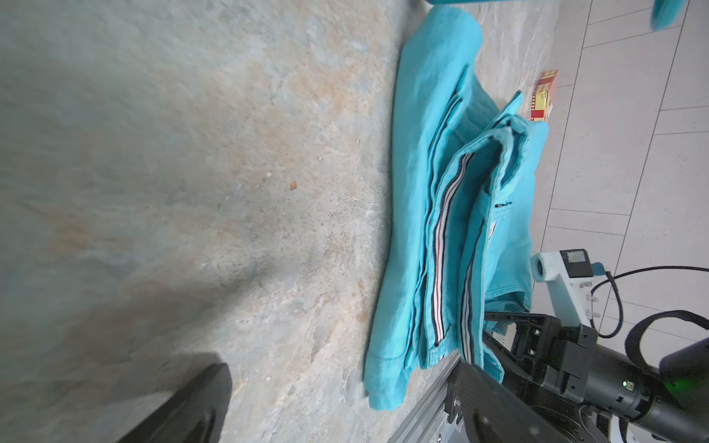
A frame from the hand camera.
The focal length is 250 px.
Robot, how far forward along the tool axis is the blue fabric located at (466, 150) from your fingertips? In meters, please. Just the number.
0.095

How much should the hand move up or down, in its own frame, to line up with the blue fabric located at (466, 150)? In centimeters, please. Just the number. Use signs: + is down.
-5.7

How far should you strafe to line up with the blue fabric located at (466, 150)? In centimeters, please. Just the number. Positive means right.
+7.3

